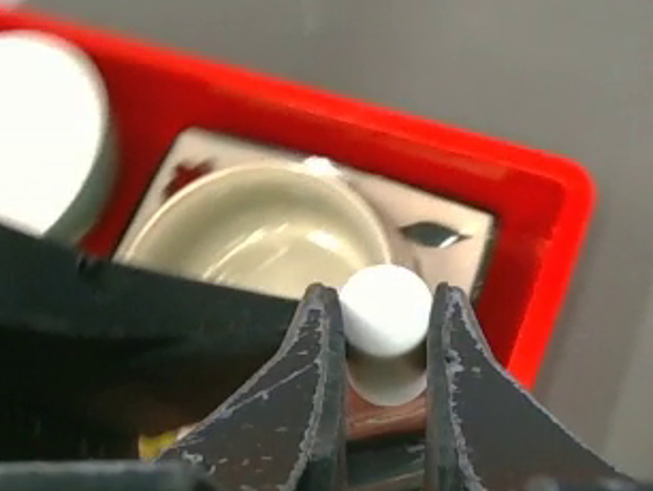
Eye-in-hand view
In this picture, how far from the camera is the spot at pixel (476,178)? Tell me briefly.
Depth: 440 mm.

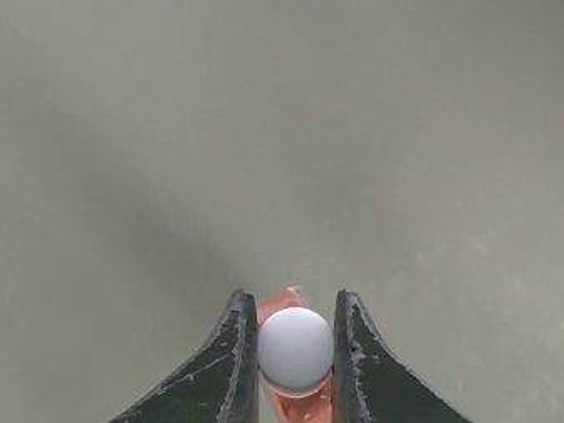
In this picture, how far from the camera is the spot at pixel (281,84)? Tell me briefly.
Depth: 256 mm.

